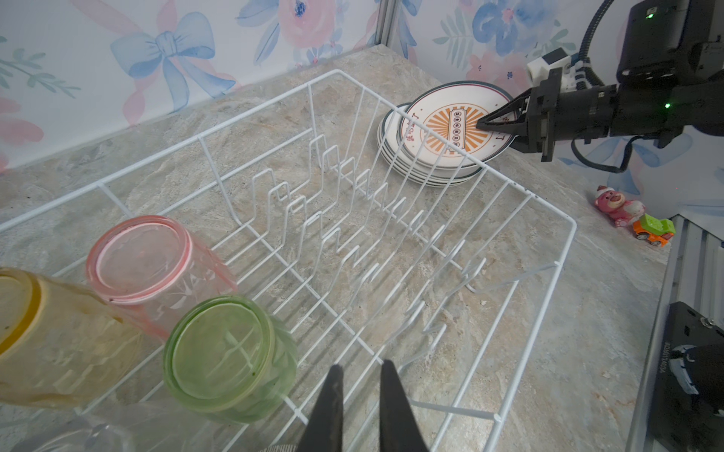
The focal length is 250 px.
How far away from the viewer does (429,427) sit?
0.248 meters

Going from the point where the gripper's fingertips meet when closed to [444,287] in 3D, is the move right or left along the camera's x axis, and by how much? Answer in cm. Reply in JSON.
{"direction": "right", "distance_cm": 11.3}

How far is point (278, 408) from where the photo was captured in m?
0.237

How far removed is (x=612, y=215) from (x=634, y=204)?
0.102 ft

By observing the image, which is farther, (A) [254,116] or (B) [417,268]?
(A) [254,116]

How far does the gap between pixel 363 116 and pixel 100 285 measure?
43.7 centimetres

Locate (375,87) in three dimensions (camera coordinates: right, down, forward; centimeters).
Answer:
(4.0, -28.7, 54.0)

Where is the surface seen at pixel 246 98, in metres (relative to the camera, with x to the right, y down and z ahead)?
(-0.199, -0.226, 0.461)

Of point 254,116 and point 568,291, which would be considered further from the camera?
point 254,116

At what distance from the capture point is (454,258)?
351 millimetres

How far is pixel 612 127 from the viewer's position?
0.302m

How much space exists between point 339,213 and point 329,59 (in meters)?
0.428

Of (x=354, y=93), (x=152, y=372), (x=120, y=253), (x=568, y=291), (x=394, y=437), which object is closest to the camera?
(x=394, y=437)

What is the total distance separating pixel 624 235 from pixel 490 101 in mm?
305

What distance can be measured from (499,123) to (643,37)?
0.473ft

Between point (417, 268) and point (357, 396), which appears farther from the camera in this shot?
point (417, 268)

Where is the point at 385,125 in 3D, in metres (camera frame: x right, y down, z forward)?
(0.048, -0.165, 0.422)

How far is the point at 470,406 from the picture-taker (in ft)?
0.858

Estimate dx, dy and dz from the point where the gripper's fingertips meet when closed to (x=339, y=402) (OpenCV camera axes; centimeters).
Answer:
(-0.4, -0.4, -1.9)

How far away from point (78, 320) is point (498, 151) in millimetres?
470

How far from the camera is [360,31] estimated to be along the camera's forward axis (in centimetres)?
63.4

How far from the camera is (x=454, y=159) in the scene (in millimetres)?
388

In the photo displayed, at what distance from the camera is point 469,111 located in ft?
1.370

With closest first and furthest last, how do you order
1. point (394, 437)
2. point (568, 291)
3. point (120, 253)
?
point (394, 437)
point (120, 253)
point (568, 291)

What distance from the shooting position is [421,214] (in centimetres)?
38.0

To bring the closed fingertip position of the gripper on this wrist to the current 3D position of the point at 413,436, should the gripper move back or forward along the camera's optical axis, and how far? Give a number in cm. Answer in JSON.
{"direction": "back", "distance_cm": 3.1}

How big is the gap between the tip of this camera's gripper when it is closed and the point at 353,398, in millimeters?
187
